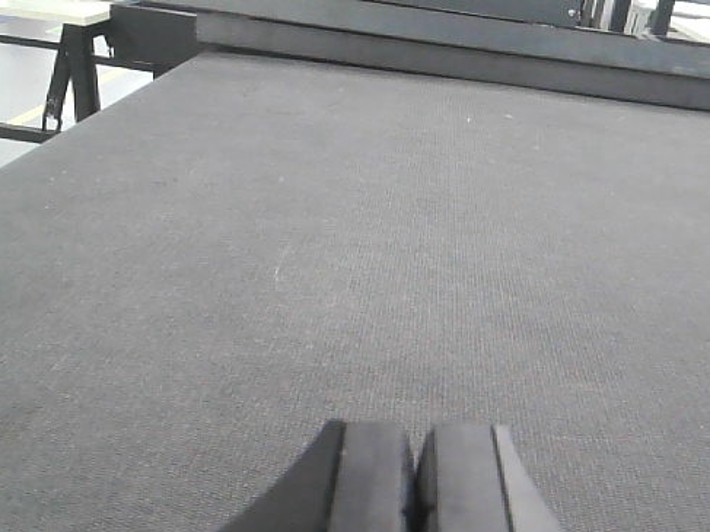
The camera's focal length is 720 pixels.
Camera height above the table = 19.3 cm.
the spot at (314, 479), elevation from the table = 12.5 cm.
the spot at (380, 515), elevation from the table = 12.8 cm.
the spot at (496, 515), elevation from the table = 12.7 cm.
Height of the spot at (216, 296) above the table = 0.0 cm.
